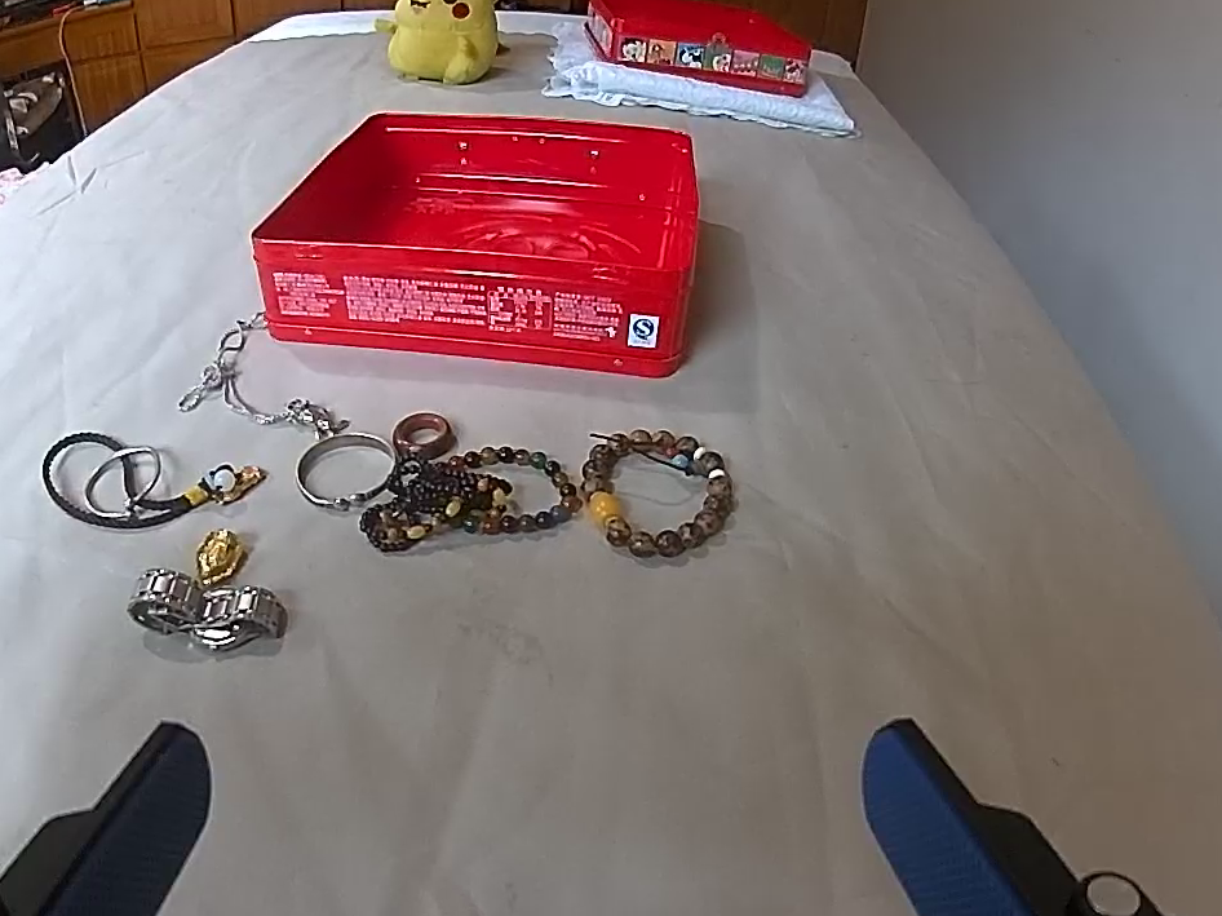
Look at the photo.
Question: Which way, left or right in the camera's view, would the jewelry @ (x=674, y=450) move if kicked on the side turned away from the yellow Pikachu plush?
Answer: left

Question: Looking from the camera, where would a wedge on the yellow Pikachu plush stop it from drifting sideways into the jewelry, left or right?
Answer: right

